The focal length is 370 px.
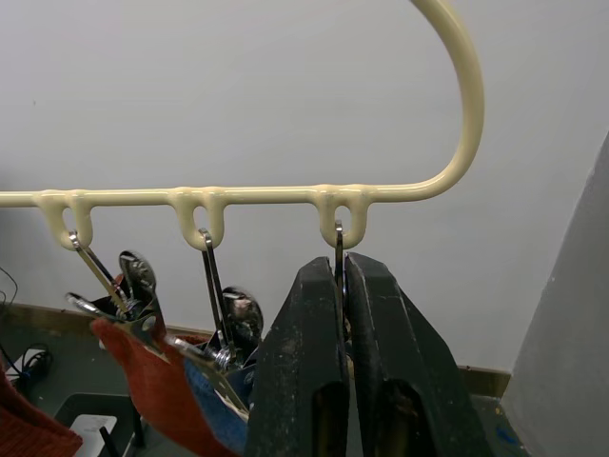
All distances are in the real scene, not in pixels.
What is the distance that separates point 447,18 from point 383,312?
6.7 centimetres

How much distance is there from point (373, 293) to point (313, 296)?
0.013 m

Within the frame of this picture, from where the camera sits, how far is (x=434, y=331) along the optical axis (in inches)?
2.74

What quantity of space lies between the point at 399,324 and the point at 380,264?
0.074ft

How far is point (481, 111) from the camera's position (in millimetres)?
97

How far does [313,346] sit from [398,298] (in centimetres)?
2.2

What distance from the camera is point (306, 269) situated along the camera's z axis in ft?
0.288

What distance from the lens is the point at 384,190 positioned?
0.114 meters

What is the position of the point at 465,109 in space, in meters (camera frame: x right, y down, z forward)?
(0.042, -0.031, 0.097)

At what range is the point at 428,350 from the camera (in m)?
0.065

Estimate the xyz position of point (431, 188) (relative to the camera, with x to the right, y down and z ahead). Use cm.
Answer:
(3.7, -1.1, 10.9)

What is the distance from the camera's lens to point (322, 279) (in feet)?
0.272

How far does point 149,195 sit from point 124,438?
957mm

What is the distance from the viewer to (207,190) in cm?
12.1

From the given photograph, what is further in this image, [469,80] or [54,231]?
[54,231]

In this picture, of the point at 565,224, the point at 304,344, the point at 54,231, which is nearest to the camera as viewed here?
the point at 304,344

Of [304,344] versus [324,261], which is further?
[324,261]

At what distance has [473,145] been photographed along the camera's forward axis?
10.2 cm

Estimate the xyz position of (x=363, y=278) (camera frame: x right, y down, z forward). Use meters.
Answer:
(0.013, 0.012, 0.083)

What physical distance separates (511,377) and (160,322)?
1035 mm

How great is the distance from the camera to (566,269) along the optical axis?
28.35 inches

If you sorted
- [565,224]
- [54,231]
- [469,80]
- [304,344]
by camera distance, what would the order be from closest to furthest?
[304,344] → [469,80] → [54,231] → [565,224]
